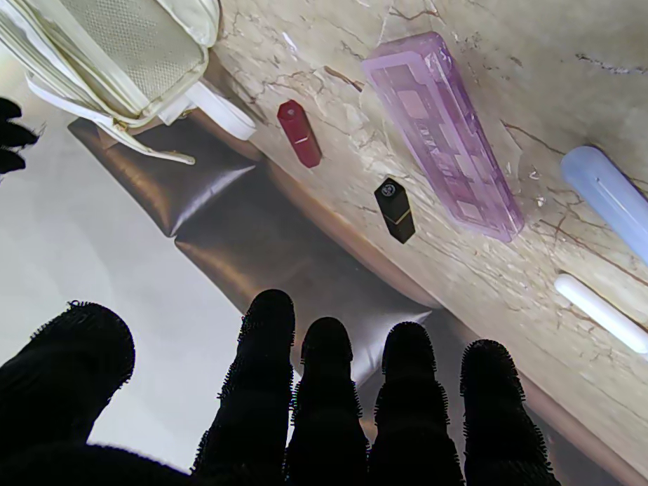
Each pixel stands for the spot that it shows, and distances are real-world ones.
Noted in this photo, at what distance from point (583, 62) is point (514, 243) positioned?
0.465ft

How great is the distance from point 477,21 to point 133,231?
2.152 feet

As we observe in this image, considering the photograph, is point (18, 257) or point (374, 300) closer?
point (374, 300)

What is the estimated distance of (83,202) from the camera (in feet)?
2.309

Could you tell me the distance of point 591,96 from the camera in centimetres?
12.4

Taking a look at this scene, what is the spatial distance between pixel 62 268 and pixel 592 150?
749 mm

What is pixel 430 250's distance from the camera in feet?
1.281

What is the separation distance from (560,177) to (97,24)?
0.406 metres

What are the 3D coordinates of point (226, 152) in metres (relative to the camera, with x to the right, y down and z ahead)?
(-0.178, -0.164, 0.713)

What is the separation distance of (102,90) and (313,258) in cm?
34.8

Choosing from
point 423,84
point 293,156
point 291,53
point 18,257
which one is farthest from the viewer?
point 18,257

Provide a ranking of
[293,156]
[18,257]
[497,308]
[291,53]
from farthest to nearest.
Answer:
1. [18,257]
2. [293,156]
3. [497,308]
4. [291,53]

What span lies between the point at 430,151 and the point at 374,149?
0.304ft

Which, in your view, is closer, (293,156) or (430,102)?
(430,102)

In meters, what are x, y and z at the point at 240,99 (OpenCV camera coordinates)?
(-0.109, -0.187, 0.515)

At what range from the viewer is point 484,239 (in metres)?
0.267

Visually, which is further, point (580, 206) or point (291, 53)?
point (291, 53)

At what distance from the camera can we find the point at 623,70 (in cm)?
11.0

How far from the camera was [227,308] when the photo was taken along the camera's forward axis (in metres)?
0.591

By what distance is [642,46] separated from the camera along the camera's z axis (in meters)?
0.101

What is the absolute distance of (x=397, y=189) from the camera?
1.015ft

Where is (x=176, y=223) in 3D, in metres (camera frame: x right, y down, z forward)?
(-0.252, -0.033, 0.664)

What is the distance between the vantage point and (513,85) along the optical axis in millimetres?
145
